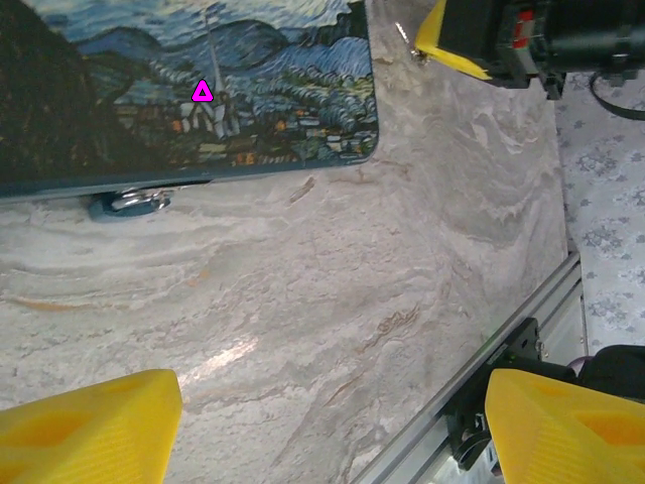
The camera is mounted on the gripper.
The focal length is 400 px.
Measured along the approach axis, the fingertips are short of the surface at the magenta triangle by 5.1 cm.
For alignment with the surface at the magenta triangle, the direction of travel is left.
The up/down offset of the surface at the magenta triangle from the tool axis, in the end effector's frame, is 6.2 cm up.
